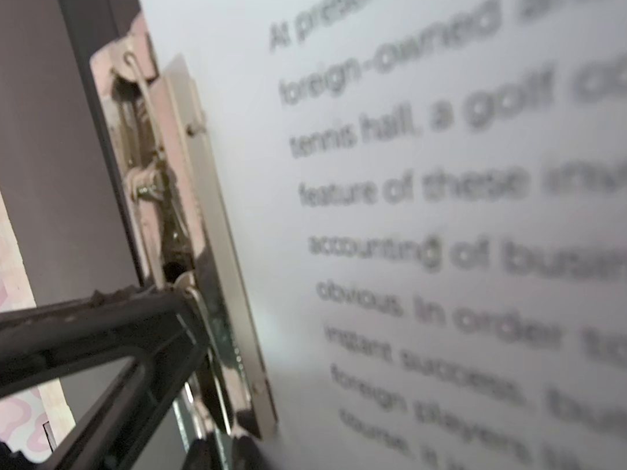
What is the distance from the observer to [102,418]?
0.091m

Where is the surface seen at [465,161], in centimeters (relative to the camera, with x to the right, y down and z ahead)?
(1.4, -0.7, 4.3)

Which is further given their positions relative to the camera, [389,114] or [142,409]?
[142,409]

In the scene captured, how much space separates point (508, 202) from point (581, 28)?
0.56 inches

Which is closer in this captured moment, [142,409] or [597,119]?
[597,119]

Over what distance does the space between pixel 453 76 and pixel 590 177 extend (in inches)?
0.56

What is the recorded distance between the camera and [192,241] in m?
0.075

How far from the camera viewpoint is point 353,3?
1.76 inches

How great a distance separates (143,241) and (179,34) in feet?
0.154

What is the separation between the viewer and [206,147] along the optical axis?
0.224ft

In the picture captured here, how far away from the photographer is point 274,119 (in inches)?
2.11

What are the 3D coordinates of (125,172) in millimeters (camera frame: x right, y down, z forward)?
(-47, -15, 89)

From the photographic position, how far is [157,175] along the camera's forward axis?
0.080 meters

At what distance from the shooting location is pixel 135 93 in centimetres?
8.0

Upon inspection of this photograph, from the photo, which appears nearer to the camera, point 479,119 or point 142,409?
point 479,119

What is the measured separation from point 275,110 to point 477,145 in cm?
2.4

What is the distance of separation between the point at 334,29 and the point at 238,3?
0.016 meters

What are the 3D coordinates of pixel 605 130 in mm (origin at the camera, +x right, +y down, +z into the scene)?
(23, -8, 39)

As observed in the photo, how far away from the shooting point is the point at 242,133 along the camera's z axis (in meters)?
0.058

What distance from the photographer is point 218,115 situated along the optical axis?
60 millimetres
